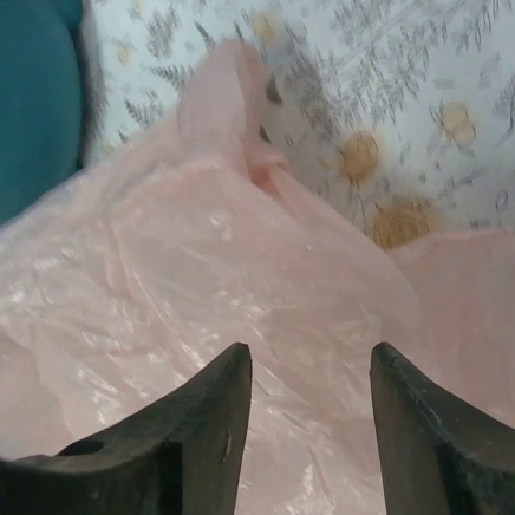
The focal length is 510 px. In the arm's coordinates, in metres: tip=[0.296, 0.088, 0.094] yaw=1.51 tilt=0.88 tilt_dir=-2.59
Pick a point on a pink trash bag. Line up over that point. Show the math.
Pink trash bag: pixel (181, 256)
Spot straight below the gripper: (424, 300)
Gap right in the picture ≈ -0.099 m
Gap up in the picture ≈ 0.017 m
Picture right, in the arm's axes = (cos(yaw), sin(yaw)) = (cos(1.51), sin(1.51)) = (0.061, 0.998)
Picture up, in the arm's axes = (-sin(yaw), cos(yaw)) = (-0.998, 0.061)
Move = gap right × picture right + gap up × picture up = -0.099 × (0.061, 0.998) + 0.017 × (-0.998, 0.061) = (-0.023, -0.098) m
New position = tip + move = (0.296, 0.088) + (-0.023, -0.098) = (0.273, -0.010) m
Distance to move = √((-0.023)² + (-0.098)²) = 0.101 m
Lined up before moving (within 0.02 m)? 0.101 ≥ 0.02, so no
